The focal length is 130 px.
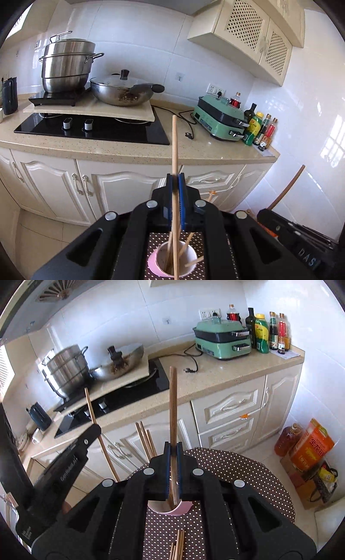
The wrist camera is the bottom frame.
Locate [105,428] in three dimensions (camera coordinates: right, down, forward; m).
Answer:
(-0.280, 0.066, 0.494)

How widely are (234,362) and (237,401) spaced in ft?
0.624

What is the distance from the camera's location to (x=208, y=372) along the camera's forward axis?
0.555 meters

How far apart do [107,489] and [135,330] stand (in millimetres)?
947

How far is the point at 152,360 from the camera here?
784 mm

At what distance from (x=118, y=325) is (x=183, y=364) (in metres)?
0.541

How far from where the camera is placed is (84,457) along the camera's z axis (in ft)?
0.329

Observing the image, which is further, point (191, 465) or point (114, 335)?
point (114, 335)

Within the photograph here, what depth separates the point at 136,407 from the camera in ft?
1.669

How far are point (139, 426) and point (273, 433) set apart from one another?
119.7 cm

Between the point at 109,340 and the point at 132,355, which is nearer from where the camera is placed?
the point at 132,355

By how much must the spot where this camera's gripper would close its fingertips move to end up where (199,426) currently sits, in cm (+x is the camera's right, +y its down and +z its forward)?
(12.1, 3.0, 48.8)

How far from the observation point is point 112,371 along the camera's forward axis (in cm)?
51.3

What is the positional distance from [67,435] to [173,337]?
916 millimetres

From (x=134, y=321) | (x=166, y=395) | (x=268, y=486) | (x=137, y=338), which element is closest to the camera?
(x=268, y=486)

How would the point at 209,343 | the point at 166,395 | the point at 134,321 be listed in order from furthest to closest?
the point at 134,321, the point at 209,343, the point at 166,395

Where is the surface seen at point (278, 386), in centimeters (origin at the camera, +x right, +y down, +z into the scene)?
(59.6, -14.7, 56.7)

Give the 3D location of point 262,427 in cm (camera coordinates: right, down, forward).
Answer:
(62.9, 10.8, 78.9)

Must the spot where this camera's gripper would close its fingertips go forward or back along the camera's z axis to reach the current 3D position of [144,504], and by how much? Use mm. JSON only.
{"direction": "back", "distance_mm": 73}

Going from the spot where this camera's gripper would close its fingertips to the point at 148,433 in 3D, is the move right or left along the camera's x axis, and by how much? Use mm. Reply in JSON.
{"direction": "left", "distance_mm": 46}

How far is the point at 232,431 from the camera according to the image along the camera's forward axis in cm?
71.1

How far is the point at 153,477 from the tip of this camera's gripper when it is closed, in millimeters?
55

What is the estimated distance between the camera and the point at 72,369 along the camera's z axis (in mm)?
514

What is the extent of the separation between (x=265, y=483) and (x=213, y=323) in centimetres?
70.1

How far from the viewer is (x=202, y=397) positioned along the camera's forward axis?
1.669ft

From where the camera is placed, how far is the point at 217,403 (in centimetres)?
54.8

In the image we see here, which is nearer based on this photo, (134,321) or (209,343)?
(209,343)
